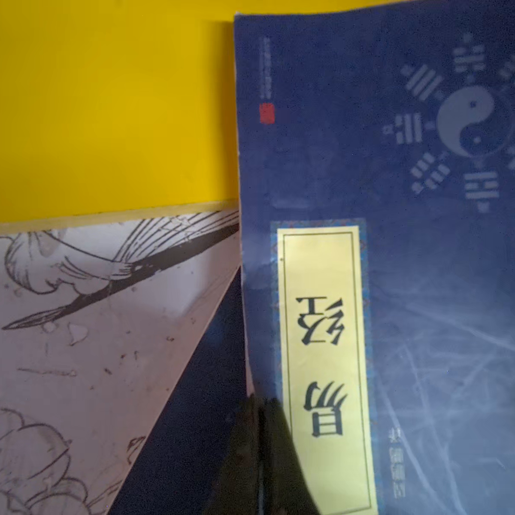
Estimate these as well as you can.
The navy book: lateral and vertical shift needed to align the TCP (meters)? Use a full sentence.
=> The lateral and vertical move bringing the gripper in line with the navy book is 0.063 metres to the right and 0.034 metres up.
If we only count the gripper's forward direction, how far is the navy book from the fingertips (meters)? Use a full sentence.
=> Along where the gripper points, the separation between its tips and the navy book is 0.022 metres.
